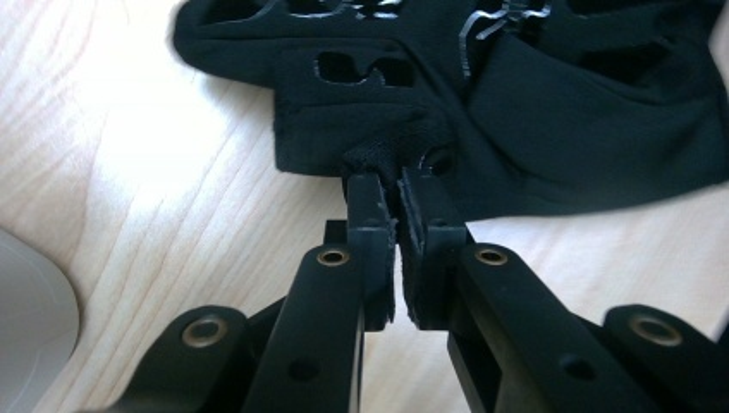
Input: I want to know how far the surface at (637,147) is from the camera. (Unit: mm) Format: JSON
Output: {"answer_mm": 141}
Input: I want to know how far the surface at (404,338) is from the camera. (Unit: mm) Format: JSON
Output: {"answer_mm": 148}
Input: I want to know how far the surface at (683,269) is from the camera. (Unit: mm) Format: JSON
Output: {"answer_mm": 162}
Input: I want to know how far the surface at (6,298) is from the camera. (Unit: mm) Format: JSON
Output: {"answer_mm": 106}
